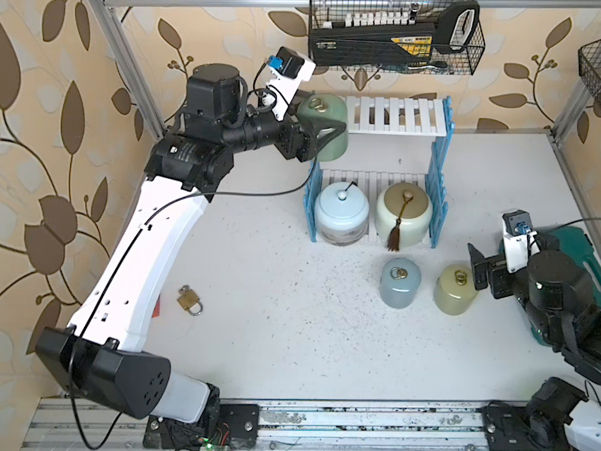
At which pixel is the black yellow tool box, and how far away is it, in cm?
(359, 44), 84.3 cm
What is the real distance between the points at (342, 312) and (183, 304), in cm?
34.1
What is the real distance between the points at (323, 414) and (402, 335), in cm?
21.5
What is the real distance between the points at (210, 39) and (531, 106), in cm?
89.0
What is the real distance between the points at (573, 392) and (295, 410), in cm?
47.6
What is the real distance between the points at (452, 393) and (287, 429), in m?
0.316
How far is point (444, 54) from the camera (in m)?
0.948
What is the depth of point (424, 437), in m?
0.748
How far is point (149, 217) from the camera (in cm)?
45.2
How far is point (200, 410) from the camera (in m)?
0.636
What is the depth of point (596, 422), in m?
0.613
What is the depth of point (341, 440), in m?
0.744
